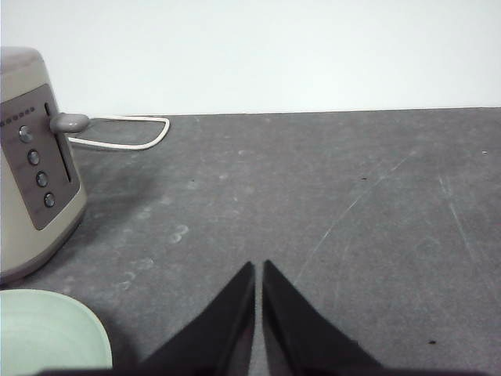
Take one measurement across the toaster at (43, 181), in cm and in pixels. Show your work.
Actual size ≈ 18.3 cm
Edge pixels: (43, 61), (43, 263)
Size in pixels = 263 - 61 = 202 px
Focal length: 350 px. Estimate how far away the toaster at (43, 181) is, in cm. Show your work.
Depth = focal length * actual size / size in pixels = 350 * 18.3 / 202 = 31.7 cm
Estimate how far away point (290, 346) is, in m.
0.07
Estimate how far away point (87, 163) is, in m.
0.54
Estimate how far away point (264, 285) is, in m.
0.10
